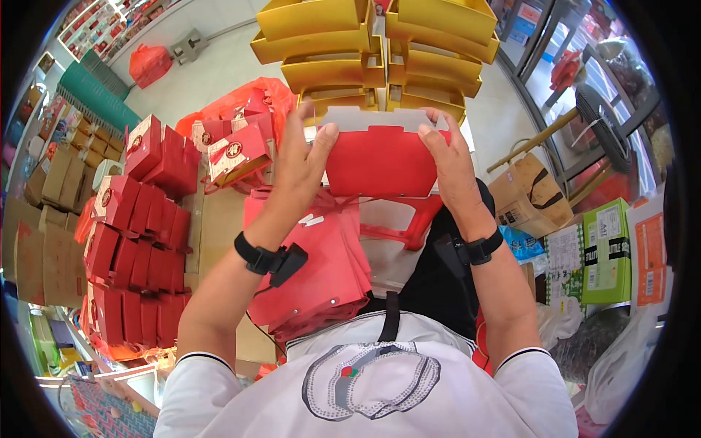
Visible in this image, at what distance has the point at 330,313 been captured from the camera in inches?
15.17

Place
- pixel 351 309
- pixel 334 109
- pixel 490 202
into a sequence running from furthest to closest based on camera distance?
pixel 490 202 → pixel 351 309 → pixel 334 109

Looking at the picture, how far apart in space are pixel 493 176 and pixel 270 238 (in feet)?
3.376

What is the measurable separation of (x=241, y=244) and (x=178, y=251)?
0.489m

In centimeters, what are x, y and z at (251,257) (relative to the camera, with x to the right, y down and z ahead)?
(-11.0, 5.2, 27.0)

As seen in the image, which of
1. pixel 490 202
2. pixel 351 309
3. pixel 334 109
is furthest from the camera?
pixel 490 202

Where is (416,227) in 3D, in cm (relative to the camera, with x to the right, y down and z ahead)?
(23.3, 3.0, 62.9)

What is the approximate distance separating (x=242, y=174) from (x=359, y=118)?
0.408m

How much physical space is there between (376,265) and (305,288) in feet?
1.700

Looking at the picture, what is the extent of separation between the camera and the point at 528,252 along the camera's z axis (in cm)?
55.4

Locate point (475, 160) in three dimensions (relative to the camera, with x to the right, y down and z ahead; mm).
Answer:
(647, -268, 884)

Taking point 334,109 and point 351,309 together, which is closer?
point 334,109

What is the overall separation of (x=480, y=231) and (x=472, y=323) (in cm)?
27.3

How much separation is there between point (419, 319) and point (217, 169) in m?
0.595

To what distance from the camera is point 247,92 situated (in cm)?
80.4

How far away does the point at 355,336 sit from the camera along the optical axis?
310 millimetres

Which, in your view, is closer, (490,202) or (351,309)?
(351,309)

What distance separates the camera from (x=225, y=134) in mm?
721

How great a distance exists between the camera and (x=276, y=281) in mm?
321

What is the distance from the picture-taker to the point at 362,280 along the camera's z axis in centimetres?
39.5

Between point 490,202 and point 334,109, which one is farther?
point 490,202

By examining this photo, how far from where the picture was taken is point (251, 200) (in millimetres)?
428

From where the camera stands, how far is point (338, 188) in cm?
39.2
